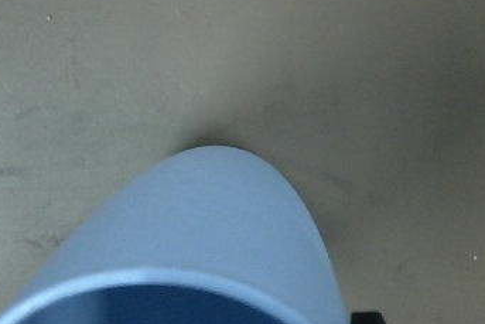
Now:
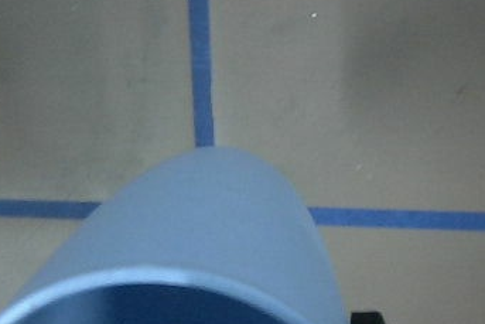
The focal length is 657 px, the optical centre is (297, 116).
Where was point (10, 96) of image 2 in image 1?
out of view
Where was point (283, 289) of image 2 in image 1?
moved
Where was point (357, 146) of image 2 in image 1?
out of view
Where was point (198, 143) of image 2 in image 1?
out of view
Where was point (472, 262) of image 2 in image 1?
out of view
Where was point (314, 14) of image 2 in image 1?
hidden
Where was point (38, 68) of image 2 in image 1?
out of view
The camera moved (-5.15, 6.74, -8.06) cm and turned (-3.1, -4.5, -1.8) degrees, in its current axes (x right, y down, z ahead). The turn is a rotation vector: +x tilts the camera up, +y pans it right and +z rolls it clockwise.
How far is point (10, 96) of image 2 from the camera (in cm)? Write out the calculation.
In image 1: out of view, so can't triangulate
Depth by eye ≈ 32.2 cm
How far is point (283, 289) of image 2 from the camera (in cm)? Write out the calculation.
In image 1: it moved, so can't triangulate
Depth by eye ≈ 12.7 cm
